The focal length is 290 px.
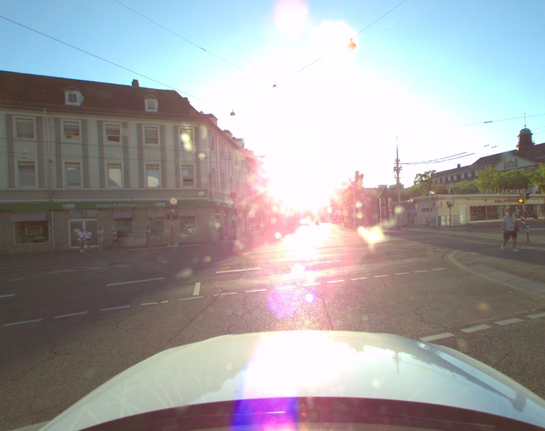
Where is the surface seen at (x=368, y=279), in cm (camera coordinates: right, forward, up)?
(247, 722, -161)

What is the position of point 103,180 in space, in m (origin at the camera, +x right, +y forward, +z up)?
(-13.82, 25.87, 2.87)

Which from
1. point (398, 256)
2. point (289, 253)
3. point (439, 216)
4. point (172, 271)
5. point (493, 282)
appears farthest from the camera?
point (439, 216)

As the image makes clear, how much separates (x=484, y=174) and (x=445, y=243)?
46203 mm

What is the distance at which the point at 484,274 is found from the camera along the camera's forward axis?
7.13 metres

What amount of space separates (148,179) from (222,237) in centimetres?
868

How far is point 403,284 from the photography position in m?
6.47

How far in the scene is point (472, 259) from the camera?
944cm

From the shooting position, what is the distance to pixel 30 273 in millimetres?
12010

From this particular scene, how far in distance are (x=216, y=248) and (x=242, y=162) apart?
23665mm

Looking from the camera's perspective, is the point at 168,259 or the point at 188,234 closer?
the point at 168,259

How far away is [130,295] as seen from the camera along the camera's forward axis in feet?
22.9

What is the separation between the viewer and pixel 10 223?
79.5 feet

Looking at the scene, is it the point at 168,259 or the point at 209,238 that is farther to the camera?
the point at 209,238

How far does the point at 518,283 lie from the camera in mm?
5996

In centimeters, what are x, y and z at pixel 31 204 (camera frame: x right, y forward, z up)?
(-1839, 2467, 83)

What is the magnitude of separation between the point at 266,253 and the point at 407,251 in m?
6.54

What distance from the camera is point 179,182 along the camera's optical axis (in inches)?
1078

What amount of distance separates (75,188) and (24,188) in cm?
322

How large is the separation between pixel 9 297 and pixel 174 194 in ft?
64.2

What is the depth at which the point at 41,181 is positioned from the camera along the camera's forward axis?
24876 millimetres

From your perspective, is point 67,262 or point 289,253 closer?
point 289,253

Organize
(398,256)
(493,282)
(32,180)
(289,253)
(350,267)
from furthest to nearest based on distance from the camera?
1. (32,180)
2. (289,253)
3. (398,256)
4. (350,267)
5. (493,282)
